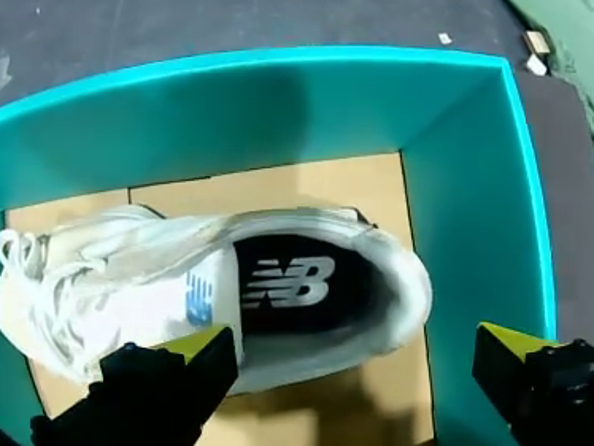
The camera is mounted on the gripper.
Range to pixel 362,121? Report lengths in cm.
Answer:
17.4 centimeters
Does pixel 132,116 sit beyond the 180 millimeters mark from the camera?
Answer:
No
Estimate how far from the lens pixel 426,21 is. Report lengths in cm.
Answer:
112.2 centimeters
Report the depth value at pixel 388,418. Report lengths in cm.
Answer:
23.5 centimeters
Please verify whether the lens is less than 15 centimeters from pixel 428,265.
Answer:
No
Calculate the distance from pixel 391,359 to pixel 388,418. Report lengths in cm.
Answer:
5.4 centimeters
